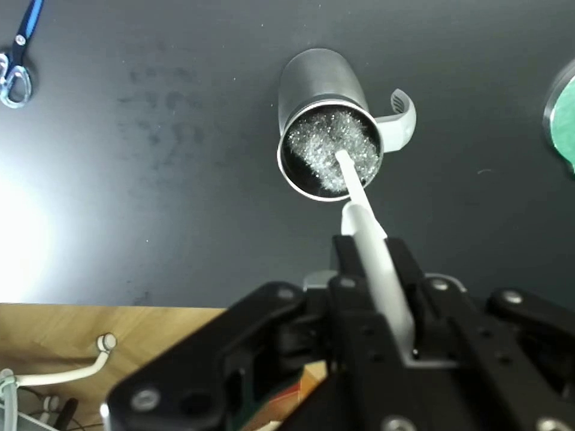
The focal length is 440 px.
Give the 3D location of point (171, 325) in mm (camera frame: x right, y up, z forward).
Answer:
(-454, -433, 1721)

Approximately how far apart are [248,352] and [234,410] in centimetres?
1.2

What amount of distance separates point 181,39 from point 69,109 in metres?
0.179

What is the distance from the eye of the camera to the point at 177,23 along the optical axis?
1.718ft

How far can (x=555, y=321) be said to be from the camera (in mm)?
109

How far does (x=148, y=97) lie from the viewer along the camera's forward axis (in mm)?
567

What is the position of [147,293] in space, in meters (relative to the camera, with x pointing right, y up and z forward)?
(-0.229, -0.127, 0.719)

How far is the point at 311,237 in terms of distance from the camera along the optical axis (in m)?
0.662

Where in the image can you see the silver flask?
(320, 79)

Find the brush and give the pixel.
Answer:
(351, 175)

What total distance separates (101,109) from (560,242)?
0.684 metres

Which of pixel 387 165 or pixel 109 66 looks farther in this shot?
pixel 387 165

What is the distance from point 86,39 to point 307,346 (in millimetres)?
543

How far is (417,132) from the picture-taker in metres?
0.581

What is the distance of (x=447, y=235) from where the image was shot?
25.87 inches

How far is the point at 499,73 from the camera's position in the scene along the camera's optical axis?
1.788ft

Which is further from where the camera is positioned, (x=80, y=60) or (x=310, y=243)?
(x=310, y=243)

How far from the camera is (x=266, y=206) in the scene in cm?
63.8

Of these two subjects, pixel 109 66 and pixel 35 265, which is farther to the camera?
pixel 35 265
